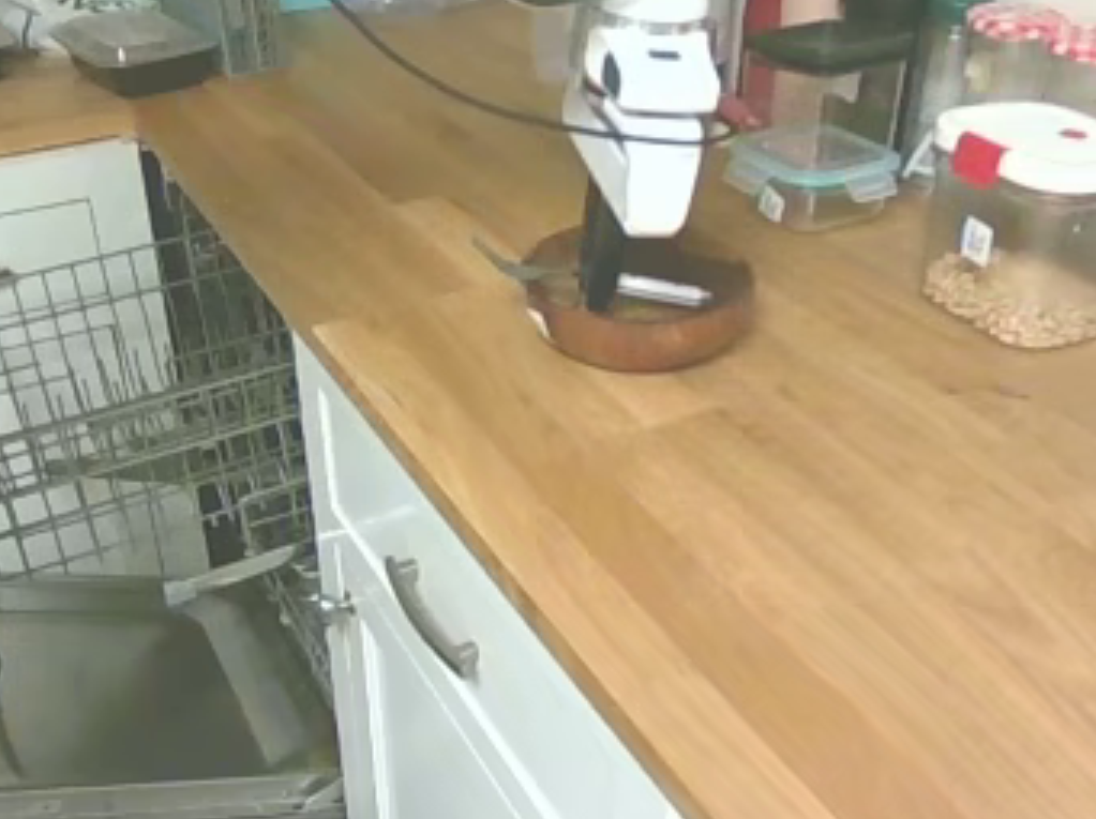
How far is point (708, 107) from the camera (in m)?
0.771
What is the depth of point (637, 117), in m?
0.770
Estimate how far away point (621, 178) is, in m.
0.801
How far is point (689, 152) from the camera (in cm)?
77.4
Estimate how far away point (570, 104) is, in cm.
92.8
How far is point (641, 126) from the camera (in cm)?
76.6
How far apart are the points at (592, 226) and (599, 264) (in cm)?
2.8
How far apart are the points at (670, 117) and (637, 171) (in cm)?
4.0
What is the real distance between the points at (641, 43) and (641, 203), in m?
0.101
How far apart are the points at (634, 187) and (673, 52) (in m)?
0.090
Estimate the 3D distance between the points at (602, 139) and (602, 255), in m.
0.088
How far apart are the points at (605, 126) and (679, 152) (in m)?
0.089
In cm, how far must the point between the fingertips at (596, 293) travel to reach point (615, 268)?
3.2
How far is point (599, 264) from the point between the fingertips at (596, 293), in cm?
3.4
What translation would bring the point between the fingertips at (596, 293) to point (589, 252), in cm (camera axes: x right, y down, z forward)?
-0.6, -2.9, -2.3
